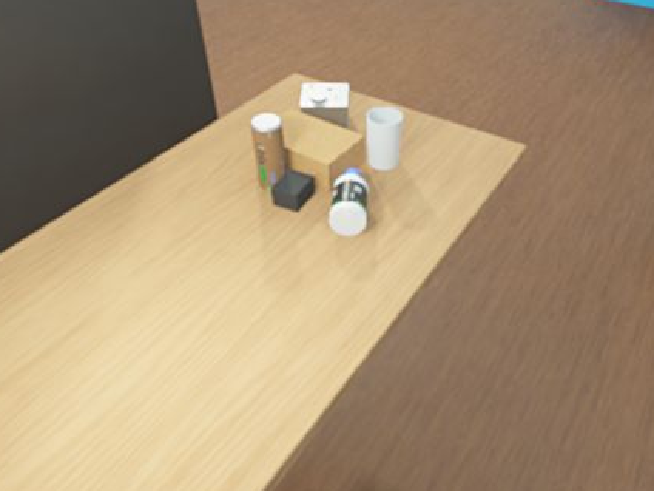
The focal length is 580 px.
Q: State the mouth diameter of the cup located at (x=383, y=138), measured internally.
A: 0.063 metres
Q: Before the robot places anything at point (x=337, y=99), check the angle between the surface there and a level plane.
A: 2 deg
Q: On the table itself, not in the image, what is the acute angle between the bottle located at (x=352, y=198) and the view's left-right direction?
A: 85 deg
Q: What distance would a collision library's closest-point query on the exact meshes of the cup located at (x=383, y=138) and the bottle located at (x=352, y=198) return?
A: 0.070 metres
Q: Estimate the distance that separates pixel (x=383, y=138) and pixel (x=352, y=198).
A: 0.172 metres
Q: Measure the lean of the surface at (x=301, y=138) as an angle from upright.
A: 90 deg
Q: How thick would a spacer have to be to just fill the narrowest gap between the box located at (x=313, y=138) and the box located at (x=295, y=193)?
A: 0.014 metres
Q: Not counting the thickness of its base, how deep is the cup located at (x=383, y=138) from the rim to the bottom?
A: 0.097 metres
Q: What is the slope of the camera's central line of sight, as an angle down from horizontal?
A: 42 deg
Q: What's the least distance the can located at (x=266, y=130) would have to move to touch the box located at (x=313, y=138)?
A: 0.009 metres
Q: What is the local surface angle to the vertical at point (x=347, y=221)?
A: 0 deg
